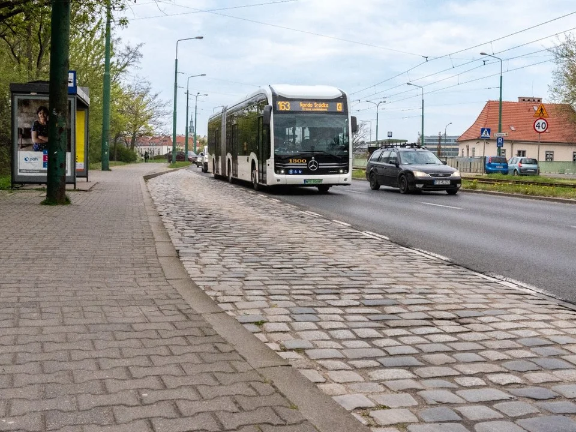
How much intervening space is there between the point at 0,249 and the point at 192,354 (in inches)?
189

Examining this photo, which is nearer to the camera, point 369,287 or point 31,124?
point 369,287

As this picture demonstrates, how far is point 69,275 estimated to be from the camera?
22.5 ft

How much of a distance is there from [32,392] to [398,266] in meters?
5.44

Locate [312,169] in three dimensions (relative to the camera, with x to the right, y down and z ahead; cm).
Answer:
(76, -145, 2217)

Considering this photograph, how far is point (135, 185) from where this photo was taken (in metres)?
23.3

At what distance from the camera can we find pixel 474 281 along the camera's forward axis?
24.5 ft

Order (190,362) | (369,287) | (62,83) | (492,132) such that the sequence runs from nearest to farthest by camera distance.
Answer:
(190,362) → (369,287) → (62,83) → (492,132)

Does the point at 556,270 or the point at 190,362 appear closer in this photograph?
the point at 190,362

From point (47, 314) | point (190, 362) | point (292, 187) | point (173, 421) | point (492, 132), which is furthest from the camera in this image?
point (492, 132)

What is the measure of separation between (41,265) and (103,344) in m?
3.17

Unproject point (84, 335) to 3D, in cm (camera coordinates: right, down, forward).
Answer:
(-134, 79, 468)

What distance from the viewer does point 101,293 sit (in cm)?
605

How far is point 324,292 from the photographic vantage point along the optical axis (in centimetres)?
661

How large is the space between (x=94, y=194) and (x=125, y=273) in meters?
11.4

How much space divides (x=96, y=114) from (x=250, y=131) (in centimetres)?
1548

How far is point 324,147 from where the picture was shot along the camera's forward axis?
2234 cm

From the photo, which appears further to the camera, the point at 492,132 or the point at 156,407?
the point at 492,132

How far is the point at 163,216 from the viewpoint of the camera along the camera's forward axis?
534 inches

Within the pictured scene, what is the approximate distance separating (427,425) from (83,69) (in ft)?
107

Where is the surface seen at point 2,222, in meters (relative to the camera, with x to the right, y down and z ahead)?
(-4.48, 0.10, 11.06)

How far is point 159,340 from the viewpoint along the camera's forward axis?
461 centimetres

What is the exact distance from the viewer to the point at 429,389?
3.90 m
